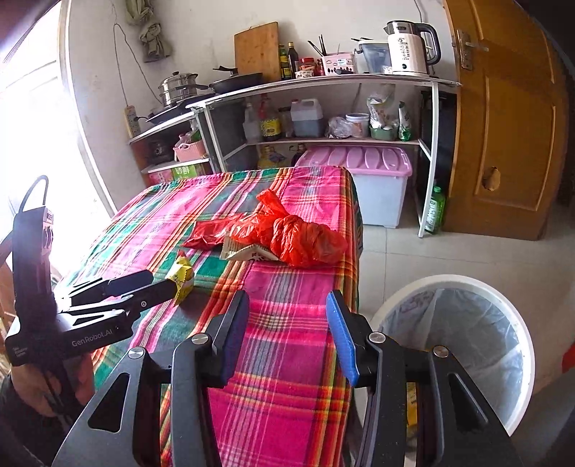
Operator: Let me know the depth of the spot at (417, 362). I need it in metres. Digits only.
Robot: 0.06
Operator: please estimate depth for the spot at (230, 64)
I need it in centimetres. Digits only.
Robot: 105
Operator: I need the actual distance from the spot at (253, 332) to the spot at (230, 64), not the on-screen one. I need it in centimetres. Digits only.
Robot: 153
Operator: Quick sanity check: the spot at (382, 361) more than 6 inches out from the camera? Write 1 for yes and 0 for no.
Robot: 0
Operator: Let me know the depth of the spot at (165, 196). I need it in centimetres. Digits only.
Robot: 49
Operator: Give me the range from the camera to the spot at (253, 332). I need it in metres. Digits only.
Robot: 0.18
